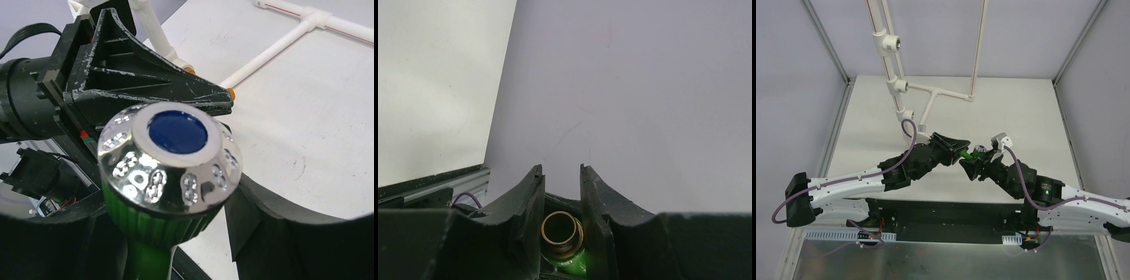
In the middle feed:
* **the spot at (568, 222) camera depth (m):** 0.13
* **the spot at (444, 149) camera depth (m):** 0.48
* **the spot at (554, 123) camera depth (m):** 0.70
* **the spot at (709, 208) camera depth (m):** 0.66
